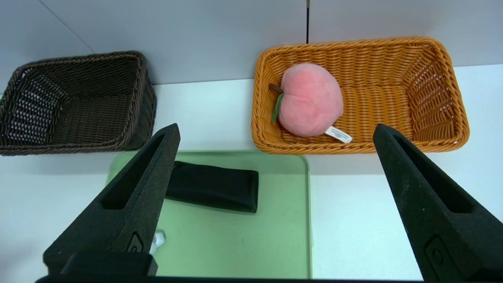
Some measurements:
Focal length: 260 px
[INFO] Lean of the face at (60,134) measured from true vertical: 88°
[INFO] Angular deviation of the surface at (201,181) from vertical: 84°
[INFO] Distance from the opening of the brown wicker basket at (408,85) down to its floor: 7.8cm
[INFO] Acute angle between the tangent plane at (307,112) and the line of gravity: 50°
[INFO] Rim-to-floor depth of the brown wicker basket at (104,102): 9.5cm
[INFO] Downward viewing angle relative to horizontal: 64°
